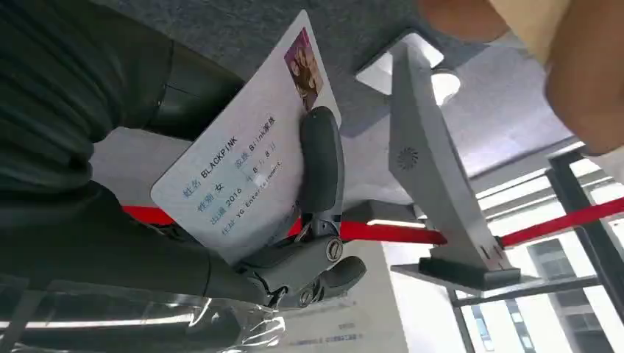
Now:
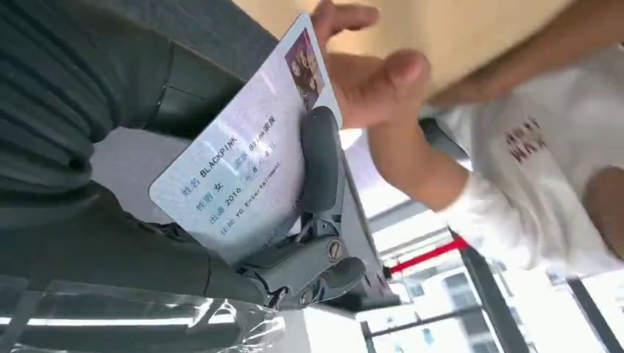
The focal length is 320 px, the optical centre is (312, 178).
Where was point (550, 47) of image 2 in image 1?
out of view
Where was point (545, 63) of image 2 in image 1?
out of view
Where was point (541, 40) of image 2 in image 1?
out of view
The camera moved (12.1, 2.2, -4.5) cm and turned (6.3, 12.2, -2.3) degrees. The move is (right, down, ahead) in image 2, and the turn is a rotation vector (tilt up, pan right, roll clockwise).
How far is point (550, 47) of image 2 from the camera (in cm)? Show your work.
Match in image 1: out of view, so can't triangulate
Depth ≈ 48.3 cm
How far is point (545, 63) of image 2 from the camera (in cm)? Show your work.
Match in image 1: out of view, so can't triangulate
Depth ≈ 50.2 cm
